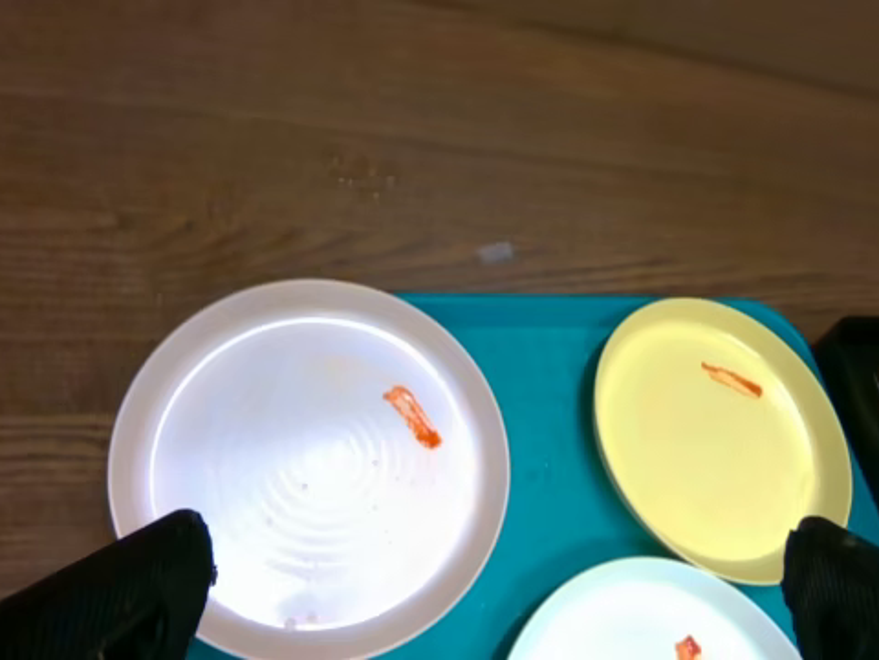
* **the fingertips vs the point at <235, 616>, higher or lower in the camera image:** higher
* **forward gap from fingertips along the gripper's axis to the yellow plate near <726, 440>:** 10.0 inches
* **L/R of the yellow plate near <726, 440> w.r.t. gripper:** right
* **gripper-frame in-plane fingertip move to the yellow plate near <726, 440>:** right: 6.0 inches and down: 6.6 inches
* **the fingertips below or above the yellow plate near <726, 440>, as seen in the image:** below
